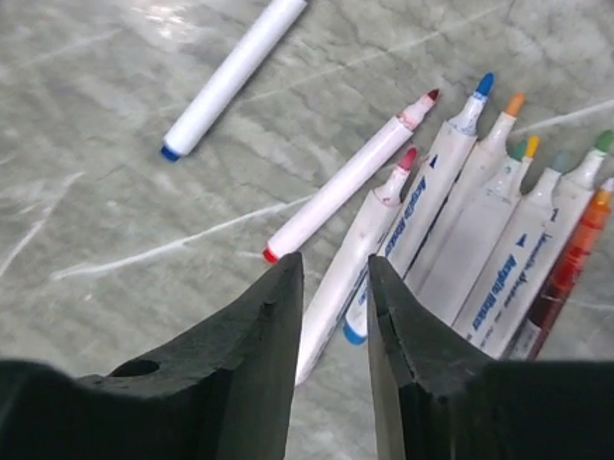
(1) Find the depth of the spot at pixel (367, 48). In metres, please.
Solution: About 0.178 metres.
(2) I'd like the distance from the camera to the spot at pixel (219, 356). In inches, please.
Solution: About 3.3 inches.
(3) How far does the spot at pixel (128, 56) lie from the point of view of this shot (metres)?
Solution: About 0.188 metres.
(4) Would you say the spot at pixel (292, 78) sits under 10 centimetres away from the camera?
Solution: No.
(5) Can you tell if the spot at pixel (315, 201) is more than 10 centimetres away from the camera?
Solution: Yes.
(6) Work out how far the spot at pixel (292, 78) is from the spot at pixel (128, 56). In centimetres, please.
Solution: About 5.6 centimetres.
